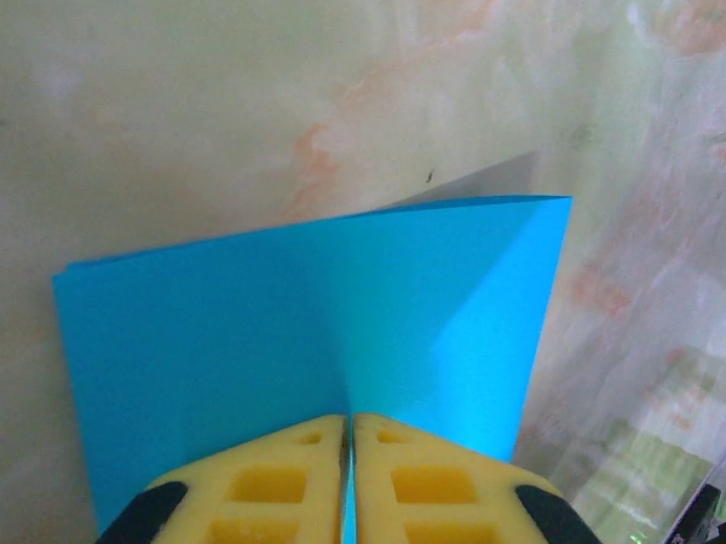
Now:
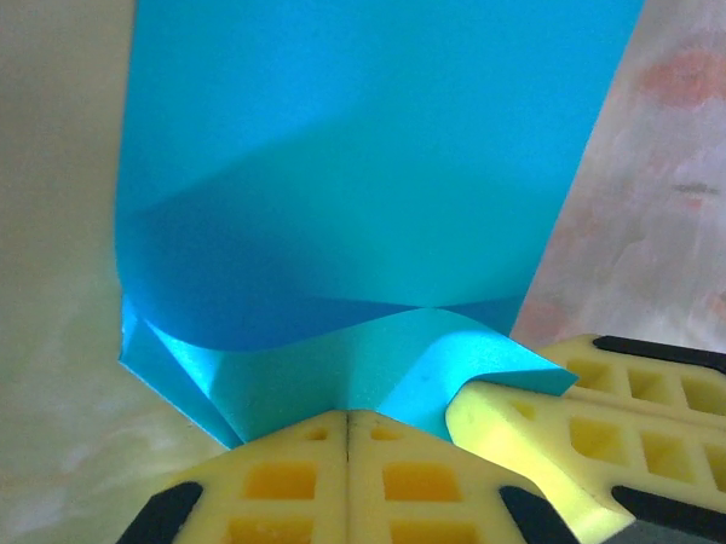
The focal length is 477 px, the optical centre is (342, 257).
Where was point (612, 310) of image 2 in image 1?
[604, 422]
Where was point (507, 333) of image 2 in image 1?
hidden
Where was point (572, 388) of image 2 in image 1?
out of view
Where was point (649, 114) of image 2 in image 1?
[604, 280]
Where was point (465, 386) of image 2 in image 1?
out of view
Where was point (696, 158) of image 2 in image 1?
[678, 252]
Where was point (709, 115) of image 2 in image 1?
[685, 213]
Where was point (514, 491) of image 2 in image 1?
on the gripper
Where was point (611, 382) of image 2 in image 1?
out of view
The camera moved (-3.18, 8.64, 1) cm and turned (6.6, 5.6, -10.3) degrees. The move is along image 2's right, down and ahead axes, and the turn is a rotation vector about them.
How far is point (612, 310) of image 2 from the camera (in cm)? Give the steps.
In image 1: (604, 422)
Lens distortion: small
Corrected for the turn = (604, 422) rotated by (-6.6, -5.6, 10.3) degrees = (520, 518)
Disparity in y = 518 - 310 = 208 px
Pixels from centre = 518 - 257 = 261 px
Depth = (focal length * move down - pixels from centre * move ahead) / disparity = (477 * 8.64 - 261 * 1) / 208 = (4121.28 - 261) / 208 = 3860.28 / 208 = 18.6 cm
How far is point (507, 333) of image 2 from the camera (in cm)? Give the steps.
In image 1: hidden, so can't triangulate
Depth by eye: about 12.9 cm
